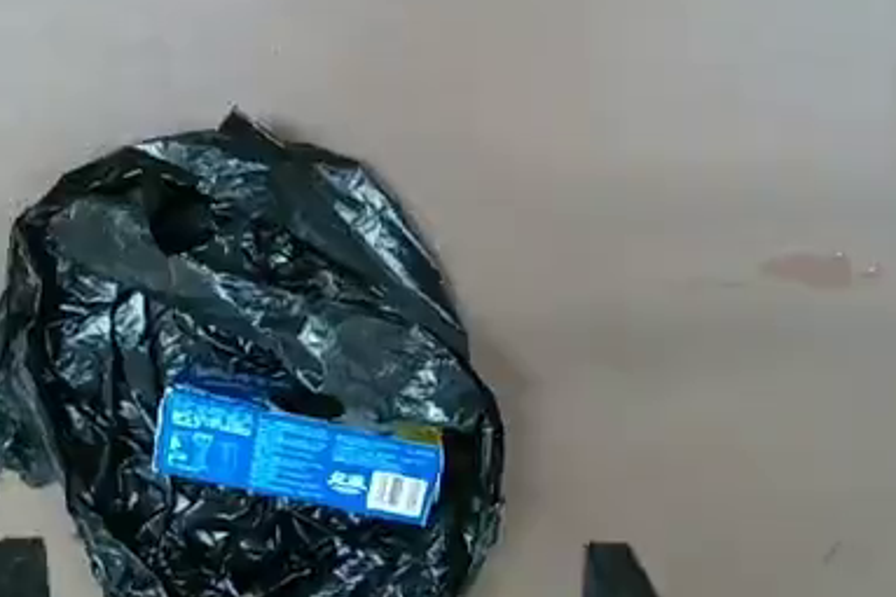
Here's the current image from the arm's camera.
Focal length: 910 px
If the robot turned its wrist camera as little as possible so that the blue snack just slipped out of view, would it turn left or right?
Right.
Using clock directions with 12 straight ahead, is the blue snack nearer 3 o'clock or 9 o'clock for someone in front of the camera facing it?
3 o'clock.
Suppose the image is cut down the middle and the two halves trade places. Would the part of the black bag at x=272, y=251 then sit in the right-hand half?
Yes.
